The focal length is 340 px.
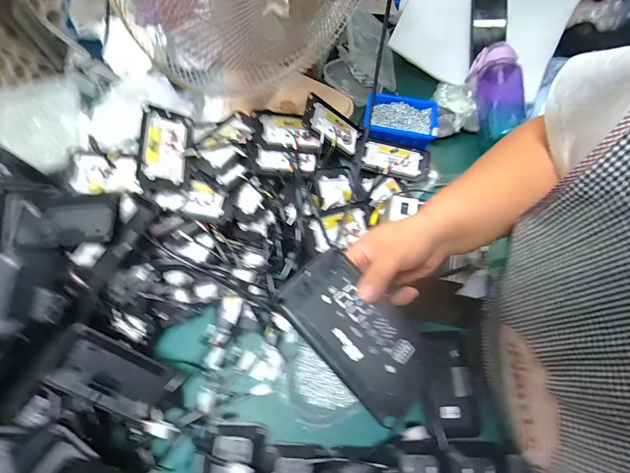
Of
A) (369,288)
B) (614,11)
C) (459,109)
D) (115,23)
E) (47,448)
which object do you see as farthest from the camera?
(614,11)

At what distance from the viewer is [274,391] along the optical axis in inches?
21.93

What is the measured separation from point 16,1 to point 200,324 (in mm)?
784

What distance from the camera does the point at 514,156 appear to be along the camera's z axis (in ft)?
1.19

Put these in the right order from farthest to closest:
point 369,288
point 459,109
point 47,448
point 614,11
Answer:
point 614,11, point 459,109, point 47,448, point 369,288

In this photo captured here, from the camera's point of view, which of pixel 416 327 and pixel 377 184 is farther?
pixel 377 184

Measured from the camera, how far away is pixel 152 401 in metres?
0.53

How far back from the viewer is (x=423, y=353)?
57.1cm

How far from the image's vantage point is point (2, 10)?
26.74 inches

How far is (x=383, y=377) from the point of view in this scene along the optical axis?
0.30m

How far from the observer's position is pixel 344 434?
21.07 inches

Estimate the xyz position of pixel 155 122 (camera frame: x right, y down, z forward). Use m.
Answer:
(-0.278, -0.198, 0.589)

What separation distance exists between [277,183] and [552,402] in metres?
0.49

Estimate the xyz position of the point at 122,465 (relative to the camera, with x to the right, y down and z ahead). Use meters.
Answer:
(-0.290, 0.344, 0.510)

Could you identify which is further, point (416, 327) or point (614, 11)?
point (614, 11)

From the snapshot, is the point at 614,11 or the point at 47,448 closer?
the point at 47,448

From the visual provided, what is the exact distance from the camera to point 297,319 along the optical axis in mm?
311

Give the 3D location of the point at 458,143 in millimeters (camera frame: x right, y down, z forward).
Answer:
(316, -205, 747)

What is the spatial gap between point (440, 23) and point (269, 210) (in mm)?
612

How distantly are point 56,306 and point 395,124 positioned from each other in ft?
2.27

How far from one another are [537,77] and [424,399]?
0.92 metres

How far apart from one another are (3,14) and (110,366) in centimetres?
75.1

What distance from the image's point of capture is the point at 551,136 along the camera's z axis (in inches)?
13.21
